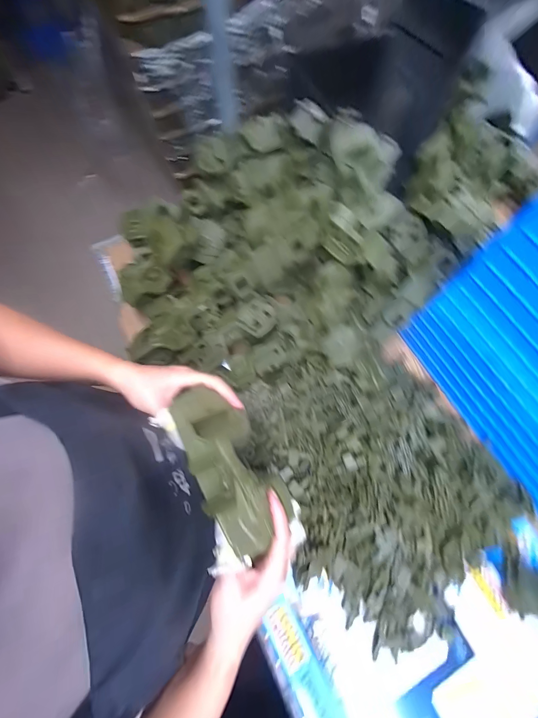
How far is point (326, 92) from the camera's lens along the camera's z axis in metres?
1.326

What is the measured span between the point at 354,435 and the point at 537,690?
1.702 feet

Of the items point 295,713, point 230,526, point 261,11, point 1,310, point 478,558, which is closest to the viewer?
point 230,526

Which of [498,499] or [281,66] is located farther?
[281,66]

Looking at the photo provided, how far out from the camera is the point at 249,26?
100.1 centimetres

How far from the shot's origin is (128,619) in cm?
18.6

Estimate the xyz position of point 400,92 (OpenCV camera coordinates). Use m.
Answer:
(0.266, -0.540, 0.581)

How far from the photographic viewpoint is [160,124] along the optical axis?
3.905 feet

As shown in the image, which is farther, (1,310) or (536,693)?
(536,693)

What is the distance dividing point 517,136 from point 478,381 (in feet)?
2.186

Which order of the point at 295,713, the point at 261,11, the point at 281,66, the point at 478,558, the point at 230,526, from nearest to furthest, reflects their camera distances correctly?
the point at 230,526, the point at 295,713, the point at 478,558, the point at 261,11, the point at 281,66

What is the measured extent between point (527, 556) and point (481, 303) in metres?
0.489

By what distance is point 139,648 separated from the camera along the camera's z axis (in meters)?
0.183

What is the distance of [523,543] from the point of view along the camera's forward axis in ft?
1.759

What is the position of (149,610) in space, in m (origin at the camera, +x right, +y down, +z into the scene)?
(-0.084, 0.175, 0.200)

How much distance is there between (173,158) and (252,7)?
22.23 inches

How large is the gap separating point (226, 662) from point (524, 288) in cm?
50.7

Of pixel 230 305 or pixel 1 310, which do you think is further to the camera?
pixel 230 305

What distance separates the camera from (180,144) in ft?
4.052

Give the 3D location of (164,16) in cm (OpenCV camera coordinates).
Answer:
(-32.1, -105.6, 88.2)

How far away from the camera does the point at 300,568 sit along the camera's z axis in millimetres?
486

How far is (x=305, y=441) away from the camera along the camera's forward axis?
525 mm

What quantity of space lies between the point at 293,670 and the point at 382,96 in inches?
42.40
